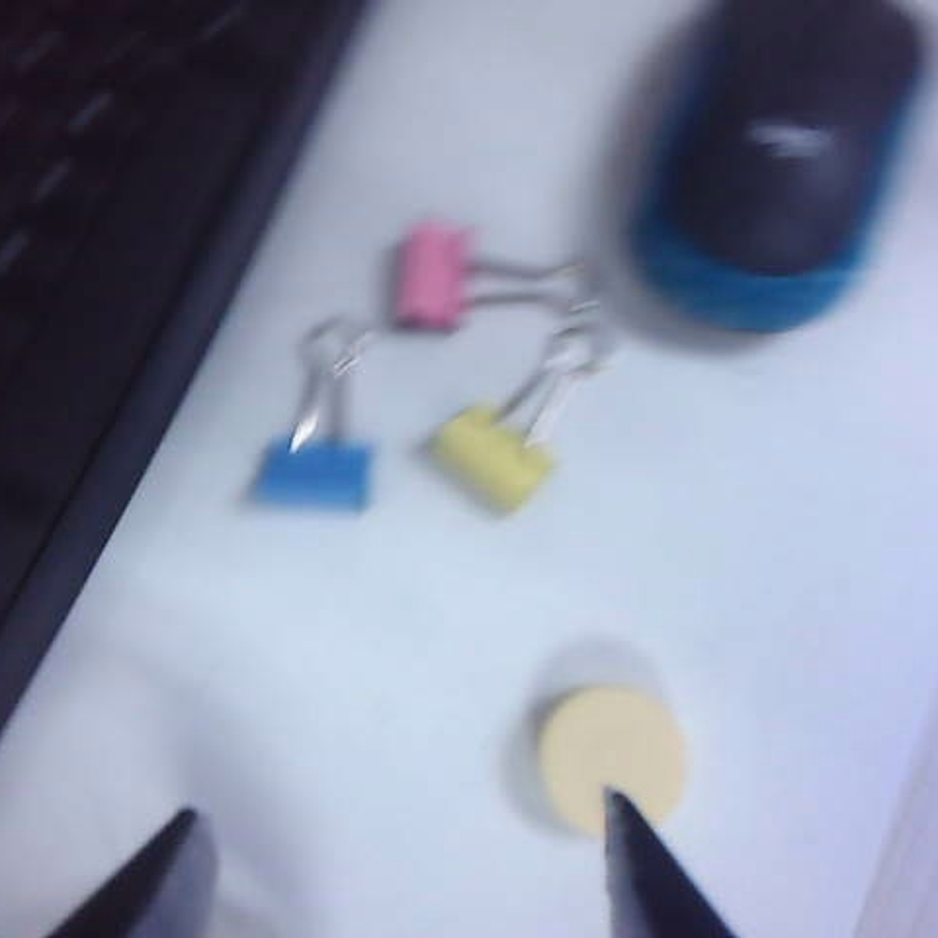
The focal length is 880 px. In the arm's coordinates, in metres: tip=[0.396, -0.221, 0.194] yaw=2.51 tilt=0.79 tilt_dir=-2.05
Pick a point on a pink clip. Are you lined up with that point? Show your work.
Pink clip: pixel (428, 298)
Spot straight below the gripper: (519, 771)
Gap right in the picture ≈ -0.023 m
Gap up in the picture ≈ 0.112 m
Picture right, in the arm's axes = (cos(yaw), sin(yaw)) = (cos(2.51), sin(2.51)) = (-0.807, 0.590)
Picture up, in the arm's axes = (-sin(yaw), cos(yaw)) = (-0.590, -0.807)
Move = gap right × picture right + gap up × picture up = -0.023 × (-0.807, 0.590) + 0.112 × (-0.590, -0.807) = (-0.048, -0.104) m
Target = tip + move = (0.396, -0.221) + (-0.048, -0.104) = (0.348, -0.325) m
Distance to move = √((-0.048)² + (-0.104)²) = 0.115 m
Lined up (within 0.02 m)? 0.115 ≥ 0.02, so no
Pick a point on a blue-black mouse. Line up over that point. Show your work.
Blue-black mouse: pixel (780, 145)
Spot straight below the gripper: (519, 771)
Gap right in the picture ≈ 0.058 m
Gap up in the picture ≈ 0.132 m
Picture right, in the arm's axes = (cos(yaw), sin(yaw)) = (cos(2.51), sin(2.51)) = (-0.807, 0.590)
Picture up, in the arm's axes = (-sin(yaw), cos(yaw)) = (-0.590, -0.807)
Move = gap right × picture right + gap up × picture up = 0.058 × (-0.807, 0.590) + 0.132 × (-0.590, -0.807) = (-0.125, -0.072) m
Target = tip + move = (0.396, -0.221) + (-0.125, -0.072) = (0.271, -0.293) m
Distance to move = √((-0.125)² + (-0.072)²) = 0.144 m
Lined up to begin with (within 0.02 m)? 0.144 ≥ 0.02, so no
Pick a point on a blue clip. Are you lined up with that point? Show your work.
Blue clip: pixel (311, 469)
Spot straight below the gripper: (519, 771)
Gap right in the picture ≈ -0.050 m
Gap up in the picture ≈ 0.069 m
Picture right, in the arm's axes = (cos(yaw), sin(yaw)) = (cos(2.51), sin(2.51)) = (-0.807, 0.590)
Picture up, in the arm's axes = (-sin(yaw), cos(yaw)) = (-0.590, -0.807)
Move = gap right × picture right + gap up × picture up = -0.050 × (-0.807, 0.590) + 0.069 × (-0.590, -0.807) = (0.000, -0.085) m
Target = tip + move = (0.396, -0.221) + (0.000, -0.085) = (0.396, -0.306) m
Distance to move = √(0.000² + (-0.085)²) = 0.085 m
Lined up (within 0.02 m)? 0.085 ≥ 0.02, so no
